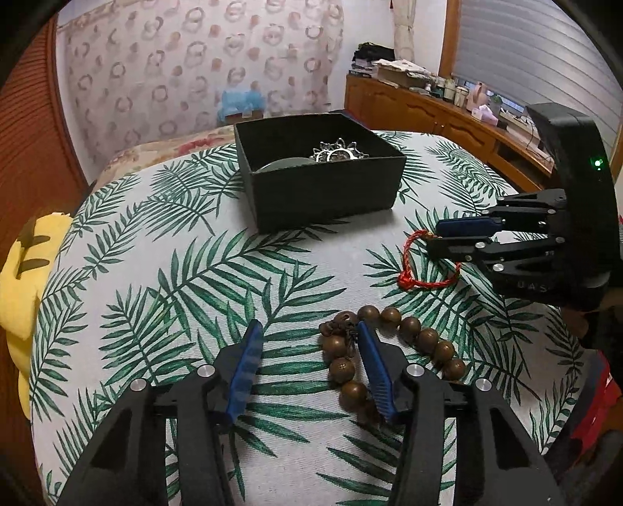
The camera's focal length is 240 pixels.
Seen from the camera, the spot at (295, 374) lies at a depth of 12cm.
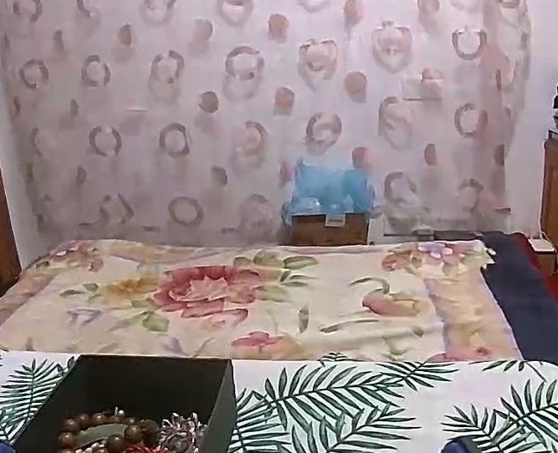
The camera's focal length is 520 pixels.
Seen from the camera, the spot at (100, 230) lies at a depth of 234cm.
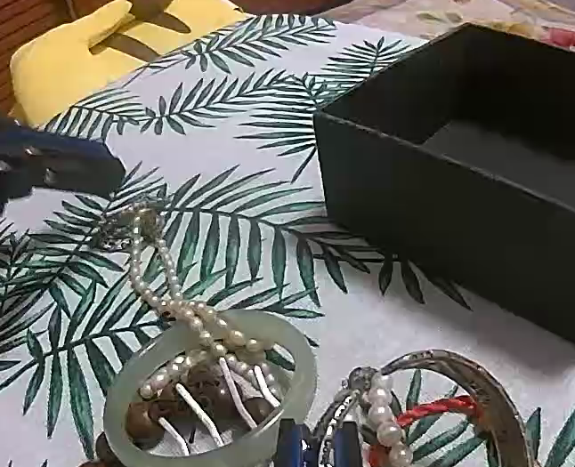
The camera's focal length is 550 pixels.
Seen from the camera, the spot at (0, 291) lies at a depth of 25cm.
